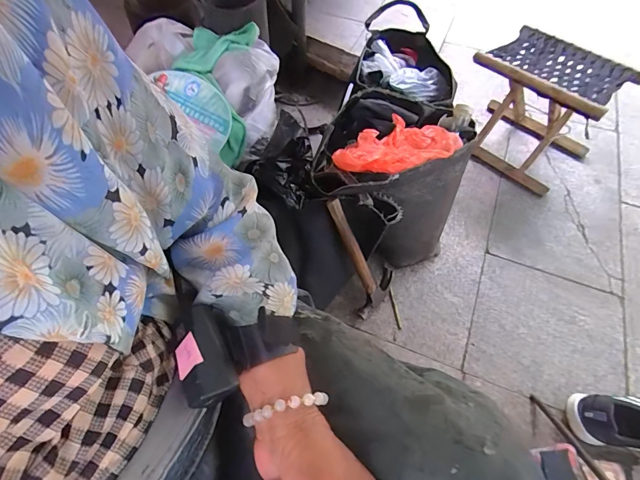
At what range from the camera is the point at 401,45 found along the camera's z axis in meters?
1.150

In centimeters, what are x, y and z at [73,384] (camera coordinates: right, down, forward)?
(-13.8, 8.1, 20.9)

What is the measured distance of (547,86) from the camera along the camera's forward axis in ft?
2.774

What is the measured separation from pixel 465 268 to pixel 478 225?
0.462ft

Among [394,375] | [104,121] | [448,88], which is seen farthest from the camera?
[448,88]

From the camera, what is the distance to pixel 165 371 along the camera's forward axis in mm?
275

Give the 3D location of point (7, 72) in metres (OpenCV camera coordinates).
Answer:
(-0.130, -0.070, 0.156)

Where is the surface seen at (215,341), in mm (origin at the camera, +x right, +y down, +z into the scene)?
(-78, 76, 280)

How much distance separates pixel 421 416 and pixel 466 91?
1.551 m

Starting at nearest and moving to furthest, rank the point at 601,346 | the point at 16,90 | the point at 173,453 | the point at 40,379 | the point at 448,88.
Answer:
the point at 16,90 < the point at 40,379 < the point at 173,453 < the point at 601,346 < the point at 448,88

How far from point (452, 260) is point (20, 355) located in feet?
2.770

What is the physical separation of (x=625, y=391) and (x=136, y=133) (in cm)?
91.9

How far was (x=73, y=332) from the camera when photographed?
0.633ft

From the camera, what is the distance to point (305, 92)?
138.0cm

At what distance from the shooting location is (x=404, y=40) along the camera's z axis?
1138 millimetres

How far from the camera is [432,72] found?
102.2 cm

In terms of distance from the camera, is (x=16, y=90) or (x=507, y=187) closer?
(x=16, y=90)

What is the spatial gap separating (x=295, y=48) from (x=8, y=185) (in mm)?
1270

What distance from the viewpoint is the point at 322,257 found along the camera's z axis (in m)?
0.774

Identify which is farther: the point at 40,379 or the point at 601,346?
the point at 601,346

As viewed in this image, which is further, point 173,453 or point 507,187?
point 507,187

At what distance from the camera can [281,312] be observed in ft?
0.983

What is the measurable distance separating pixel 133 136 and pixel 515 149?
1.174 m
